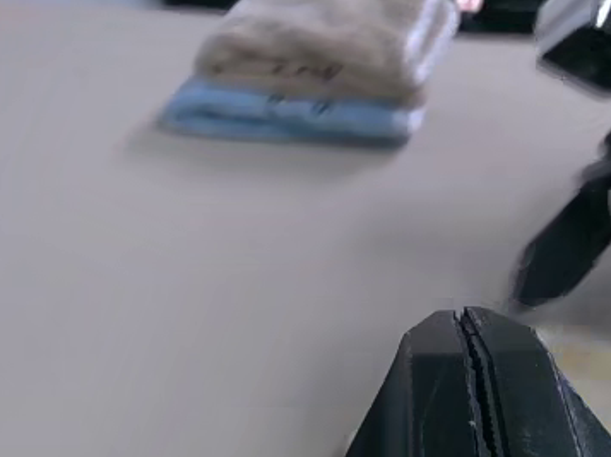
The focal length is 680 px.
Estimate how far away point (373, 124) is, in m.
0.45
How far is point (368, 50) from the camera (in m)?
0.43
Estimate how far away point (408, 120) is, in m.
0.45
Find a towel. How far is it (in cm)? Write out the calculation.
Pixel: (336, 26)
Endpoints: (225, 15), (448, 39)
Size in the image = √((448 - 225)² + (39 - 15)²) = 224 px
True size ≈ 15.1 cm
Distance = focal length · true size / size in the image = 680 · 15.1 / 224 = 45.8 cm
